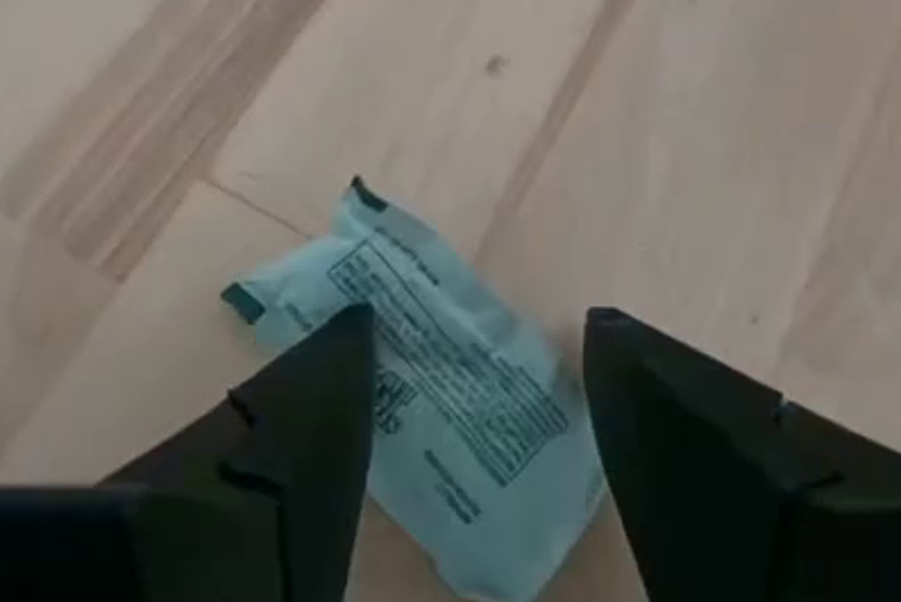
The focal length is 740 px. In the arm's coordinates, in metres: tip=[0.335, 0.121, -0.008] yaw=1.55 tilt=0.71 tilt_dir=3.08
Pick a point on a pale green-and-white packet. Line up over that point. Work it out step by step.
Pale green-and-white packet: pixel (436, 394)
Going straight down, the gripper lands at: (476, 334)
Offset right in the image ≈ -0.006 m
Offset up in the image ≈ -0.008 m
Image right, in the arm's axes = (cos(yaw), sin(yaw)) = (cos(1.55), sin(1.55)) = (0.021, 1.000)
Image up, in the arm's axes = (-sin(yaw), cos(yaw)) = (-1.000, 0.021)
Move = offset right × image right + offset up × image up = -0.006 × (0.021, 1.000) + (-0.008) × (-1.000, 0.021) = (0.008, -0.006) m
Target = tip + move = (0.335, 0.121) + (0.008, -0.006) = (0.343, 0.115) m
Distance to move = √(0.008² + (-0.006)²) = 0.010 m
Lined up to begin with (within 0.02 m)? 0.010 < 0.02, so yes
